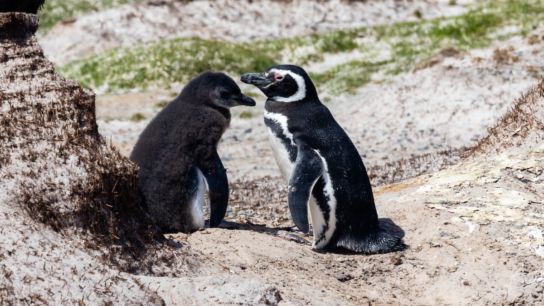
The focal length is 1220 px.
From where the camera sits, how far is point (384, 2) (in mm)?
47219

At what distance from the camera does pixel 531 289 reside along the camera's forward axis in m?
8.83

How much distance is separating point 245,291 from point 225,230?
3.05 meters

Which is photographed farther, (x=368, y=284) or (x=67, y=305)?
(x=368, y=284)

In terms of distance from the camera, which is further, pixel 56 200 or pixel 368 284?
pixel 368 284

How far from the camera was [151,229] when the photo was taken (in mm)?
8375

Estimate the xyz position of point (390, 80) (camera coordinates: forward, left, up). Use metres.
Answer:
(28.41, -2.75, 1.69)

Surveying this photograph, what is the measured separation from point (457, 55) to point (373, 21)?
59.5 ft

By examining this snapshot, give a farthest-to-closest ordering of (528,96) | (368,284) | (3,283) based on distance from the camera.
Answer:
(528,96) → (368,284) → (3,283)

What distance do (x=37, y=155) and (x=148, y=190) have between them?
2590 mm

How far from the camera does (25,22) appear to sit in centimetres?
837

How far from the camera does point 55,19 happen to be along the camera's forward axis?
47.3 metres

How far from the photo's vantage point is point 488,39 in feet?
101

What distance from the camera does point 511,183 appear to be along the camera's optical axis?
11.2m

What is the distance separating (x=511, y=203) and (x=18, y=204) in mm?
5025

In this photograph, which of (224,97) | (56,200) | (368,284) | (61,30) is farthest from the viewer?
(61,30)

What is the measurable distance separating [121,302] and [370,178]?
31.0ft

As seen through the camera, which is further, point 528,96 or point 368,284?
point 528,96

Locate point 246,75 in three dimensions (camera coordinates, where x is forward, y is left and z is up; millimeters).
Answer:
(11109, 228, 708)

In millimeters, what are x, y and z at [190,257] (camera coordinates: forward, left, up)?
(8344, 555, -714)

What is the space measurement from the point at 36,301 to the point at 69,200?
135 centimetres

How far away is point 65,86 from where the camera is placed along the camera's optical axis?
829 centimetres

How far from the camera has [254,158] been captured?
2067 cm
